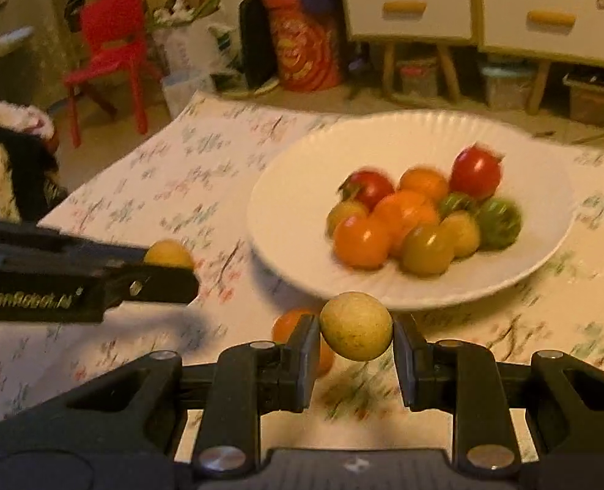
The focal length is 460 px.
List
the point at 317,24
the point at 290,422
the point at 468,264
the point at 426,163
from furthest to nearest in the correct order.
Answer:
1. the point at 317,24
2. the point at 426,163
3. the point at 468,264
4. the point at 290,422

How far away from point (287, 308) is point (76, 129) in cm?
162.2

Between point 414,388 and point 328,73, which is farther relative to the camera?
point 328,73

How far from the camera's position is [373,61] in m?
1.335

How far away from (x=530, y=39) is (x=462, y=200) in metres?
0.943

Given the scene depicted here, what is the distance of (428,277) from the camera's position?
0.240 meters

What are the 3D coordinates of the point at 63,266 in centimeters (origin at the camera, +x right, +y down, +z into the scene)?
(-8.3, 0.8, 14.2)

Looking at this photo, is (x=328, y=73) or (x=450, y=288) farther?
(x=328, y=73)

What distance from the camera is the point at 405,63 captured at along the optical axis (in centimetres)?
123.4

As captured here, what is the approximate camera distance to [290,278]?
23.6 cm

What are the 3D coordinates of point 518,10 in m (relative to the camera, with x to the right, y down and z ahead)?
(0.515, -0.573, 0.909)

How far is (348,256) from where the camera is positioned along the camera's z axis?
253mm

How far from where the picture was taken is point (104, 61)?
58.79 inches

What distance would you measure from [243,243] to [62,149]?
1596 mm

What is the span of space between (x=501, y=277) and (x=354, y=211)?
0.334 ft

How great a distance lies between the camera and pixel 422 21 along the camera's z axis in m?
1.078

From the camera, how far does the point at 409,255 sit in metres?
0.240

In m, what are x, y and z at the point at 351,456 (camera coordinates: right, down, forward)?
(0.006, 0.030, 0.059)

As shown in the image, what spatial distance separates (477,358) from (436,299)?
12.2cm

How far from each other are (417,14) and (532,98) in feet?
1.263

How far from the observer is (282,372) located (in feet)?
0.320

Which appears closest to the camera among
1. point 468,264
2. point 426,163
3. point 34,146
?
point 468,264
